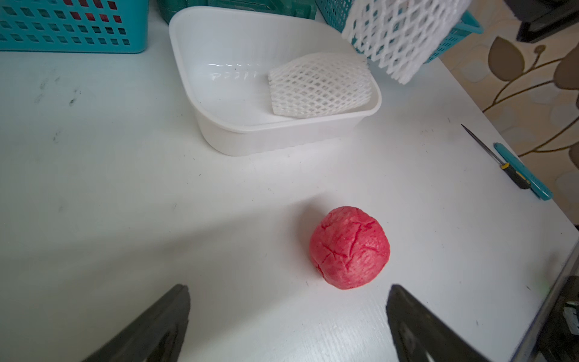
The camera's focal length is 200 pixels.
In the gripper's forward direction, the gap from the tips to the bare apple measures 7 cm.
Measured sideways from the fingers, the position of the bare apple is 5 cm to the right.
